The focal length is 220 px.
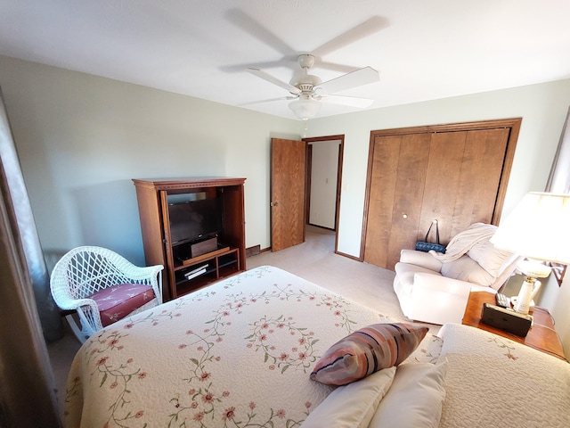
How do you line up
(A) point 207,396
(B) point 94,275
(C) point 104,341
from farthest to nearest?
(B) point 94,275
(C) point 104,341
(A) point 207,396

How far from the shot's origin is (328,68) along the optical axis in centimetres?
183

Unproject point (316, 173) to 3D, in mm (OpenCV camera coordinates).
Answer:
(773, -991, 5496)

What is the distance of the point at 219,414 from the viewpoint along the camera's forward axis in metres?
0.82

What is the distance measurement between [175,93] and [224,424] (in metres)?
2.92

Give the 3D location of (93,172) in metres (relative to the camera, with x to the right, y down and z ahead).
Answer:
(-1.83, -0.39, 2.14)

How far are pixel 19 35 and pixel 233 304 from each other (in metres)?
2.14

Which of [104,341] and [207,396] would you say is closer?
[207,396]

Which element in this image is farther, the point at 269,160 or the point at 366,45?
the point at 269,160

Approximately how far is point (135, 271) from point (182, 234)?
1.80 ft

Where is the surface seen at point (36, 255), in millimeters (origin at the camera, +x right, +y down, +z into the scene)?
(-1908, 319, 1729)

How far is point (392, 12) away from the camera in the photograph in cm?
115

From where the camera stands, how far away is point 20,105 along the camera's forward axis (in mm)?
1759

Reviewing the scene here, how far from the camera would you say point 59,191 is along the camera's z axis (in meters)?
1.99

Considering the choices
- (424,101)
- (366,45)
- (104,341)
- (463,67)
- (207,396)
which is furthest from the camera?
(424,101)

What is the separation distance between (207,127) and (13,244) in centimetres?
239

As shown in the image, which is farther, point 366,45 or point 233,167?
point 233,167

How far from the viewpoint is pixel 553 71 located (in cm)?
183

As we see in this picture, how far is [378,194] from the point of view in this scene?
327 centimetres

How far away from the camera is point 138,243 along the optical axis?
8.34ft

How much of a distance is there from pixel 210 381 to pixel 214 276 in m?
1.96

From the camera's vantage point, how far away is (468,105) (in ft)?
8.06

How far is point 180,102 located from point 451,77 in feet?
9.01
